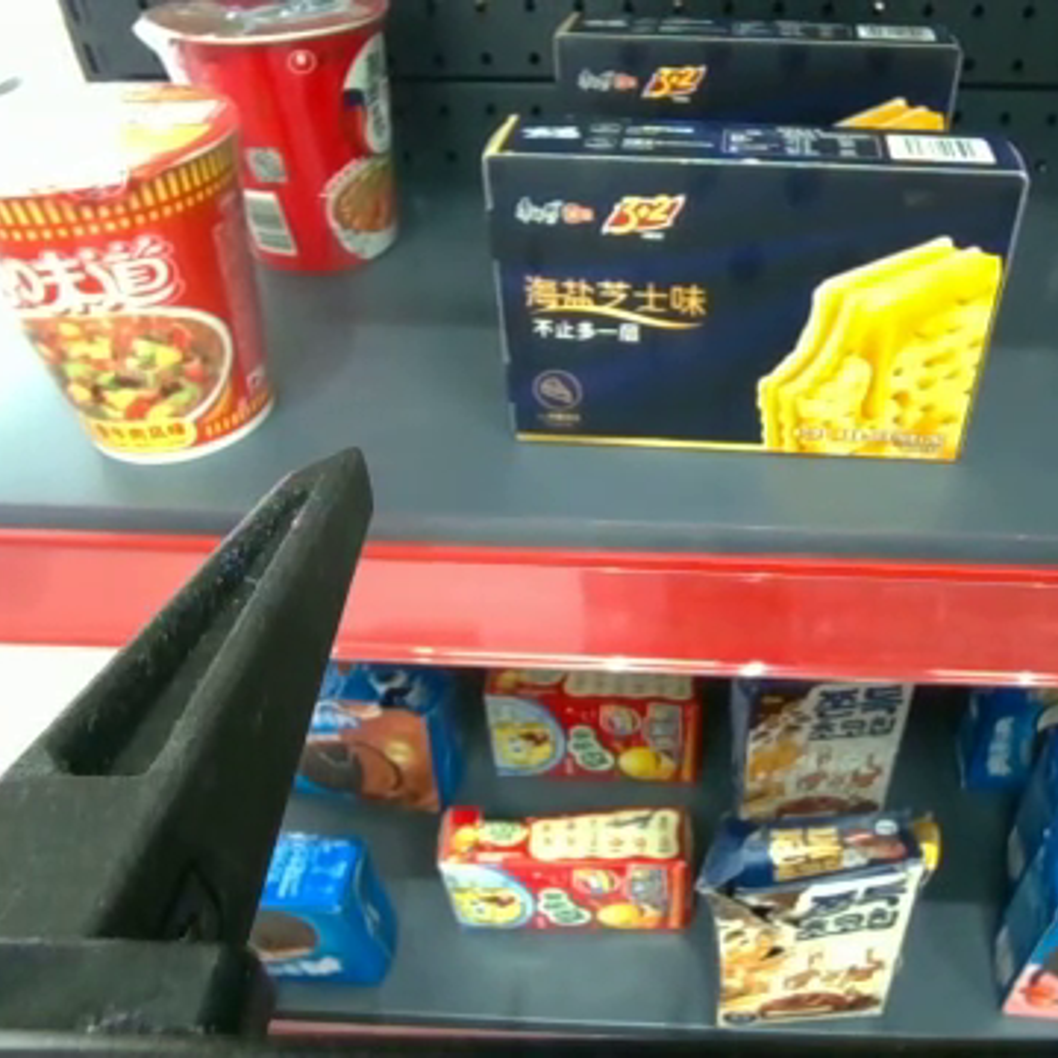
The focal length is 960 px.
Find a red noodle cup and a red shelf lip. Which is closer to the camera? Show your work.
Red noodle cup: pixel (95, 204), depth ≈ 25.0 cm
Red shelf lip: pixel (462, 603), depth ≈ 28.4 cm
Comparison: 25.0 < 28.4
Answer: red noodle cup
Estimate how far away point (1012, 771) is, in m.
0.640
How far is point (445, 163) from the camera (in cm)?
49.2
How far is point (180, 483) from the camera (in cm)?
30.1
